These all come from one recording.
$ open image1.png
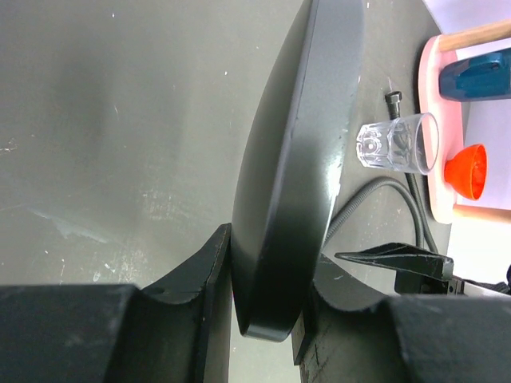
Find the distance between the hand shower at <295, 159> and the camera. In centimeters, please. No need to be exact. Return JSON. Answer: {"answer_cm": 7}
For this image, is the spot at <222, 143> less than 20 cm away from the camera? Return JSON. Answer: {"answer": false}
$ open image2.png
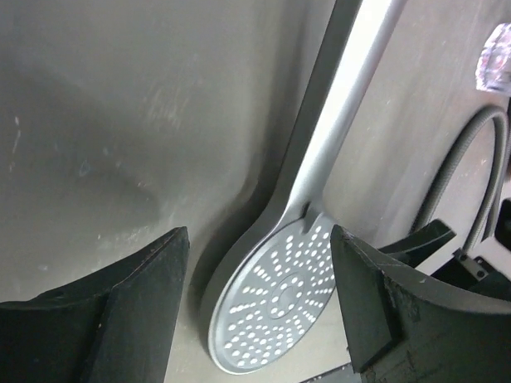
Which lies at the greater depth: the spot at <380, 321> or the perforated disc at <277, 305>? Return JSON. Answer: {"answer": "perforated disc at <277, 305>"}
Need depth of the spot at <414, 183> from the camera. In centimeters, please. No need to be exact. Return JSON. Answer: {"answer_cm": 34}
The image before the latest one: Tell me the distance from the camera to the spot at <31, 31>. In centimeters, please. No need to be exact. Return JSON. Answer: {"answer_cm": 20}
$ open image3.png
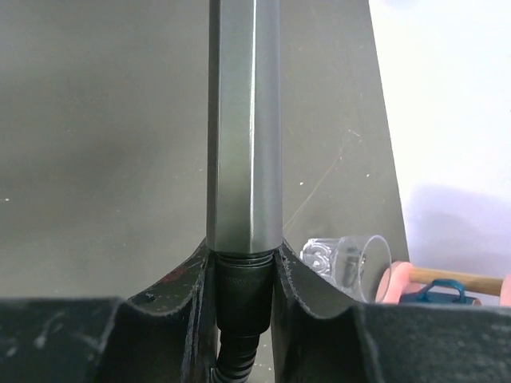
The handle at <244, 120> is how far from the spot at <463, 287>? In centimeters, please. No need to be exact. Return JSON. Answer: {"answer_cm": 52}
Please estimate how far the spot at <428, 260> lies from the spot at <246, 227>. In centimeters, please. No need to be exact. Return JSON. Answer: {"answer_cm": 70}
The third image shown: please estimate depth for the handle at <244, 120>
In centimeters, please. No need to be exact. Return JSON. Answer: {"answer_cm": 11}
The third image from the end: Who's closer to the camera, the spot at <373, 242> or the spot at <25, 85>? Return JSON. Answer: {"answer": "spot at <25, 85>"}
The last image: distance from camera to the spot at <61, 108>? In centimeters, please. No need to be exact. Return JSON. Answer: {"answer_cm": 22}
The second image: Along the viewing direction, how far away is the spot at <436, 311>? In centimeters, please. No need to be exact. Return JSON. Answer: {"answer_cm": 6}
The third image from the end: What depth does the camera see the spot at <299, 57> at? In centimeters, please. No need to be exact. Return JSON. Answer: {"answer_cm": 8}
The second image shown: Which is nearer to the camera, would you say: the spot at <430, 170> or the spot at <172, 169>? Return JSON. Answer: {"answer": "spot at <172, 169>"}
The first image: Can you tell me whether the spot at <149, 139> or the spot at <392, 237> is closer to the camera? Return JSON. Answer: {"answer": "spot at <149, 139>"}
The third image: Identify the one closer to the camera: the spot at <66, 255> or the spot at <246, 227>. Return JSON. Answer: {"answer": "spot at <246, 227>"}
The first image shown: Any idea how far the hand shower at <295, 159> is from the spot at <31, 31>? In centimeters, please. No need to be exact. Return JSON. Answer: {"answer_cm": 22}
